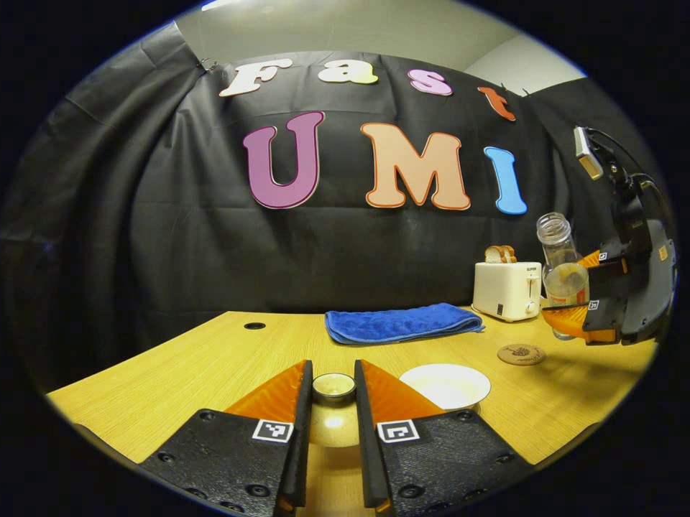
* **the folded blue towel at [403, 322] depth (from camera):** 47 centimeters.
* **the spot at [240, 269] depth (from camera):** 65 centimeters.
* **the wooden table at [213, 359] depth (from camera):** 30 centimeters.
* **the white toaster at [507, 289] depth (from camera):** 47 centimeters.
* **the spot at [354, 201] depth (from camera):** 65 centimeters.
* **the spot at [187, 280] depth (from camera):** 60 centimeters.
